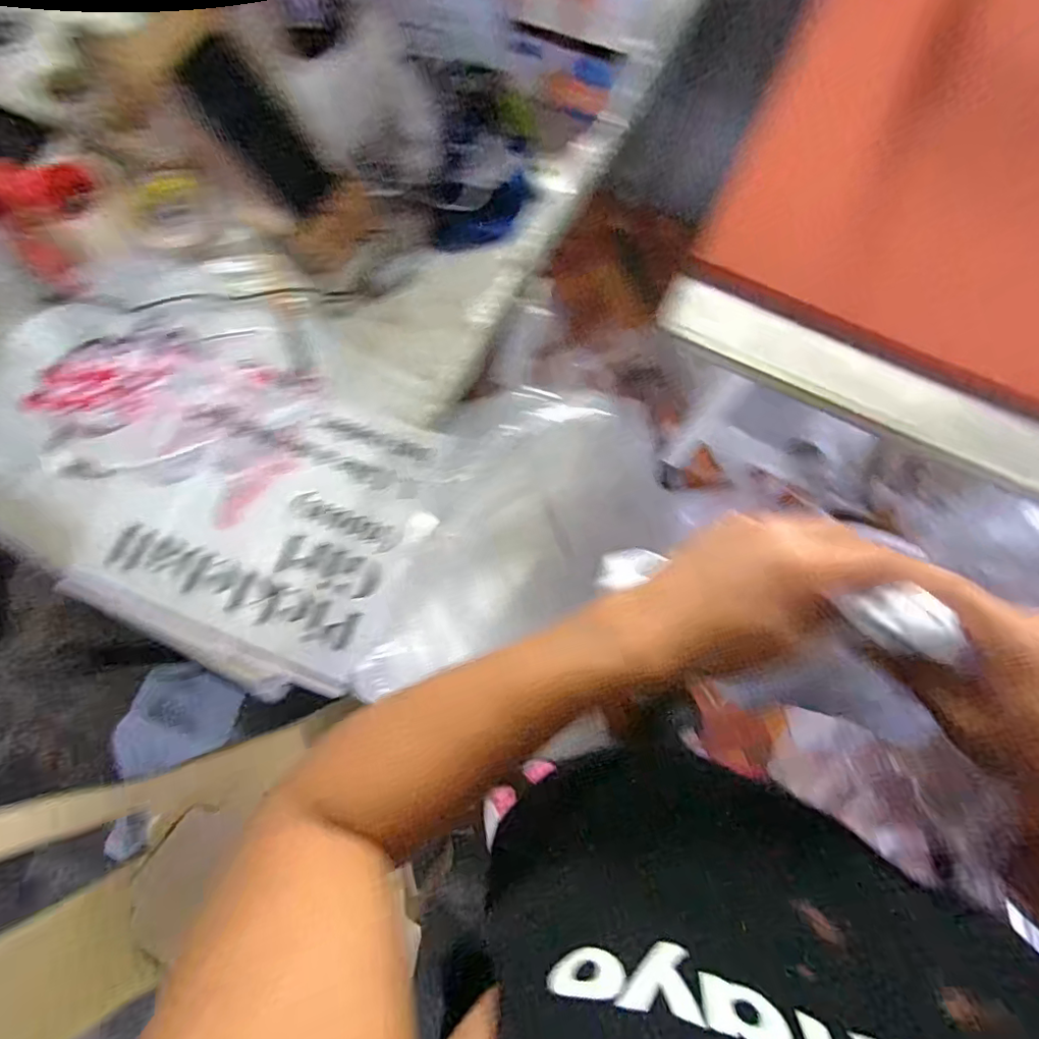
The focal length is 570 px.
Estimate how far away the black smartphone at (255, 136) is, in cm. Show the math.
Edges: (191, 49), (316, 212)
True size across the line of sight: about 21.4 cm
Apparent size = sqrt((316 - 191)^2 + (212 - 49)^2) = 205 px
Distance from the camera = focal length * true size / apparent size = 570 * 21.4 / 205 = 59.5 cm
